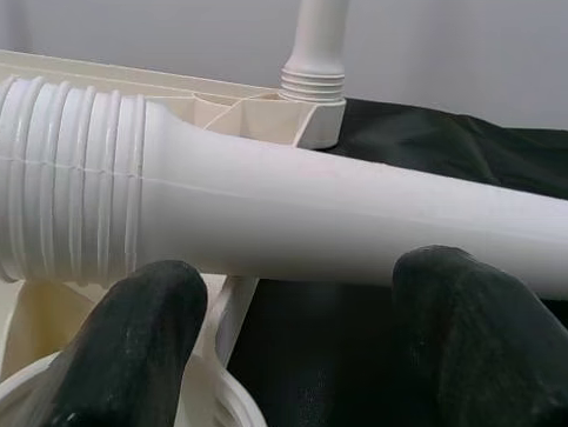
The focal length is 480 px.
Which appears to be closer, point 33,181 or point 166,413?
point 166,413

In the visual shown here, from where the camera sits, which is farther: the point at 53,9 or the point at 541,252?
the point at 53,9

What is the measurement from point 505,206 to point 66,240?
0.138 m

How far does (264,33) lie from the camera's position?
1.930 ft

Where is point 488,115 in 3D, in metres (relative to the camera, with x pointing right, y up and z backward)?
(0.235, 0.112, -0.560)

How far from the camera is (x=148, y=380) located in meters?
0.063

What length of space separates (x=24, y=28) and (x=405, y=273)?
2.407 ft

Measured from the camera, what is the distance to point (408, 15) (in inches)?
21.46

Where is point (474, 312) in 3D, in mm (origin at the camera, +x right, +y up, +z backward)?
(28, -15, -71)

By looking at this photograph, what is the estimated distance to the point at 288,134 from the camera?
0.364 meters

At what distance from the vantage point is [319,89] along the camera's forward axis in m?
0.368

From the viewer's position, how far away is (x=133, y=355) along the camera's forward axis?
6.1 cm

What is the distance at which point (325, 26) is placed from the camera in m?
0.362

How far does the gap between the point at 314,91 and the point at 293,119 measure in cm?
2.8

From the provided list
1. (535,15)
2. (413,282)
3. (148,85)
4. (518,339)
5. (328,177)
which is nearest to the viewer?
(518,339)

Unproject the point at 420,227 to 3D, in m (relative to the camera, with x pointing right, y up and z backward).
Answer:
(0.041, -0.004, -0.146)

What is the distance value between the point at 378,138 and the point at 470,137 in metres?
0.105

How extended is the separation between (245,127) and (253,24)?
28.7 cm

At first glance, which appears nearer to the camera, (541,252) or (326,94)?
(541,252)

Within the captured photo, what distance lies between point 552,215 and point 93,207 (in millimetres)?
152

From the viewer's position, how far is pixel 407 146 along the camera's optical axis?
374 millimetres

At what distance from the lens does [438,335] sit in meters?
0.082

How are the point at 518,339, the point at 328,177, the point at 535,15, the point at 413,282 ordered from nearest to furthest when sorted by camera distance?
1. the point at 518,339
2. the point at 413,282
3. the point at 328,177
4. the point at 535,15
